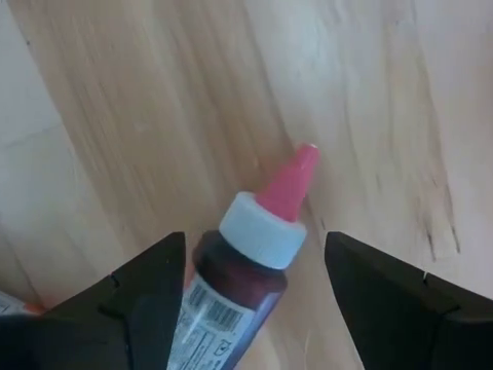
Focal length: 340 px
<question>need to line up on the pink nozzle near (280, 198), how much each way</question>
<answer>Right 0.008 m, up 0.014 m.</answer>
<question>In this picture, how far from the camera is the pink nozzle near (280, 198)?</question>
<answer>About 0.108 m.</answer>
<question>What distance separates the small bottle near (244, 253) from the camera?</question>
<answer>About 0.103 m.</answer>
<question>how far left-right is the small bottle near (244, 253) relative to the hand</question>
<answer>Left 0.004 m.</answer>
